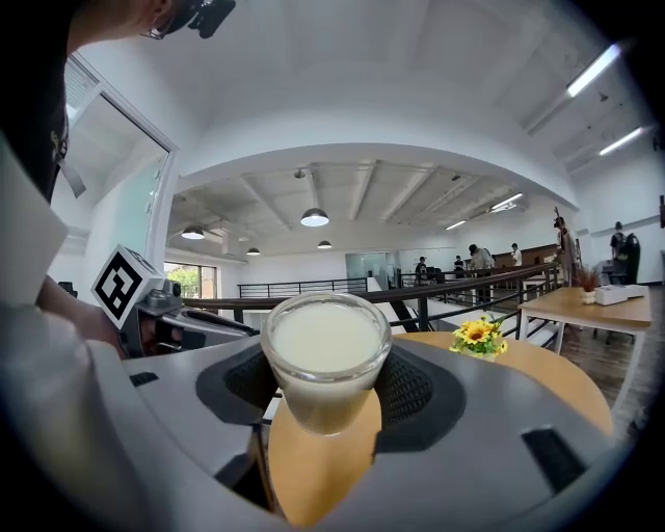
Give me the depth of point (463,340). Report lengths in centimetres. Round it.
Around 39 centimetres

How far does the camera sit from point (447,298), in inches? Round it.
Around 160 inches

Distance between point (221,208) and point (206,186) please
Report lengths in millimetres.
Around 1205 millimetres

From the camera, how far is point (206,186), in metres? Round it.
Around 3.10 metres

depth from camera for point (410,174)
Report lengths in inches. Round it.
Around 145 inches

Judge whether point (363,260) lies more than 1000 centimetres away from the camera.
No

